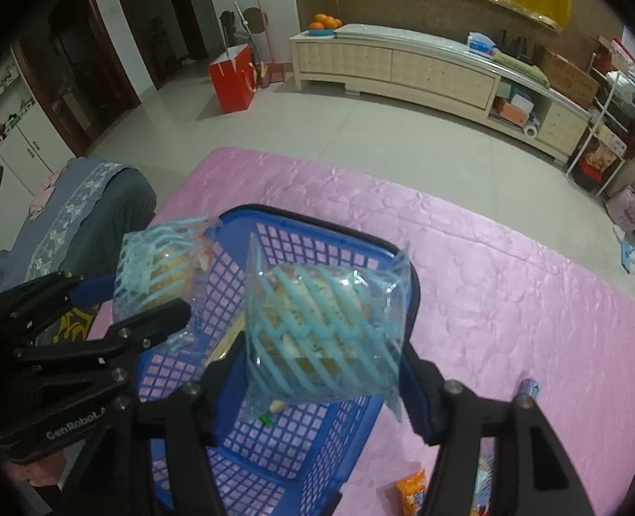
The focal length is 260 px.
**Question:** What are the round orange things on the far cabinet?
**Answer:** They look like oranges or similar citrus fruit.

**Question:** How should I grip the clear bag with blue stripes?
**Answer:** Hold it gently by the sides, so that you don't crush what's inside or tear the thin plastic.

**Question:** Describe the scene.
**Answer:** Black gripper arms reach over a pink quilted surface, with clear striped packages at a blue plastic basket. Behind it is a room with a pale tiled floor, a long low cabinet against the wall and a red box standing on the floor. A cluttered shelf rack stands on the right, and a doorway and white cupboards are on the left.

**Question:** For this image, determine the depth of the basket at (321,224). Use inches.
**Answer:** 7.7 inches

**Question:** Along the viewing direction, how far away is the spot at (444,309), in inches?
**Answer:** 10.8 inches

